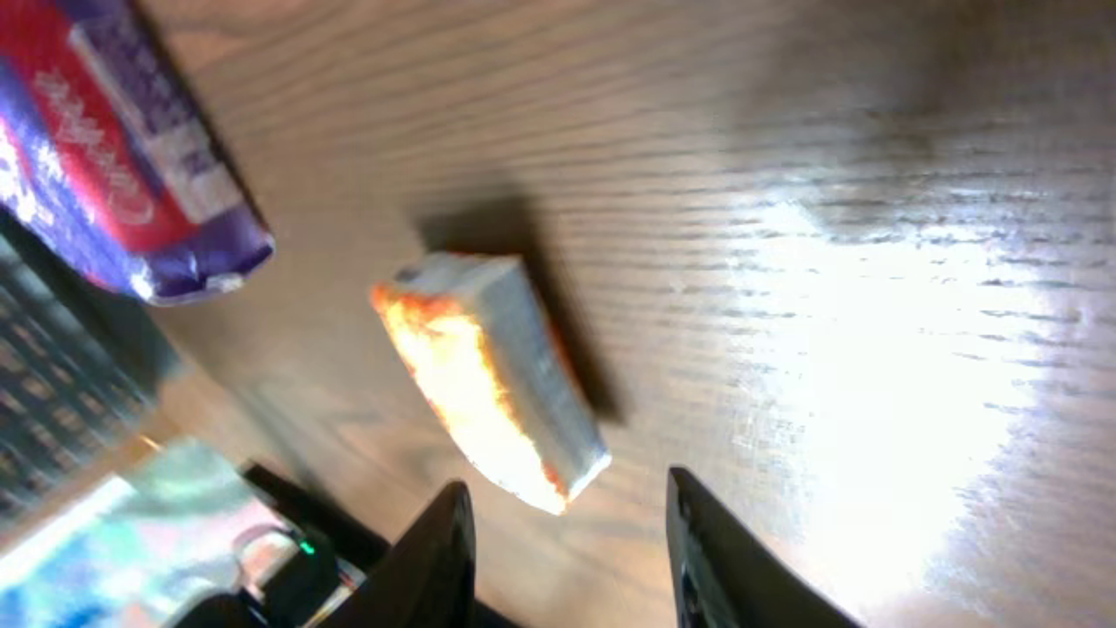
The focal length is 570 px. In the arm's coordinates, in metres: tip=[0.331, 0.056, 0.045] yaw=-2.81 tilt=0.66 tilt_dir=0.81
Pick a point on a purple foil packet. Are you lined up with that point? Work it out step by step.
Purple foil packet: pixel (122, 189)
Going straight down, the gripper lands at: (699, 324)
Offset right in the picture ~ -0.205 m
Offset up in the picture ~ -0.012 m, after correcting for the viewing angle (in raw pixels, the point is above the landing spot)
Picture right, in the arm's axes = (cos(yaw), sin(yaw)) = (cos(-2.81), sin(-2.81)) = (-0.946, -0.326)
Picture up, in the arm's axes = (-sin(yaw), cos(yaw)) = (0.326, -0.946)
Move = offset right * picture right + offset up * picture up = -0.205 * (-0.946, -0.326) + (-0.012) * (0.326, -0.946) = (0.190, 0.078) m
Goal = tip + move = (0.331, 0.056) + (0.190, 0.078) = (0.521, 0.134) m
Distance to move = sqrt(0.190**2 + 0.078**2) = 0.205 m
Lined up (within 0.02 m)? 0.205 >= 0.02, so no
